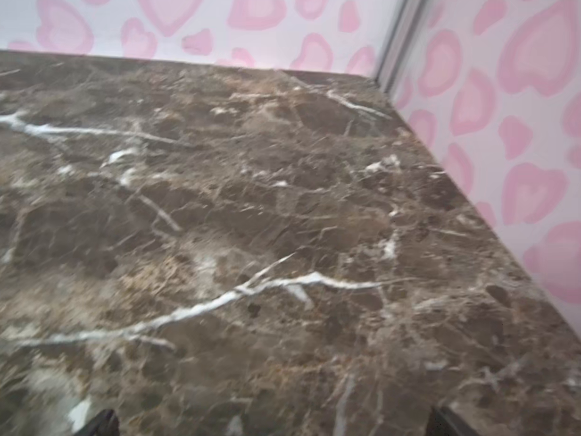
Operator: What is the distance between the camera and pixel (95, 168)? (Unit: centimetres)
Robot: Depth: 22.9 cm.
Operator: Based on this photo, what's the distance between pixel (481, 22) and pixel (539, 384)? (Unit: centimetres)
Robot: Roughly 33.1 cm in a straight line.
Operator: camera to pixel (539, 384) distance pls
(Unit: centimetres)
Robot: 19.0 cm, roughly.
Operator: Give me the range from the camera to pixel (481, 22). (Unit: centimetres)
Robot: Close to 35.3 cm.
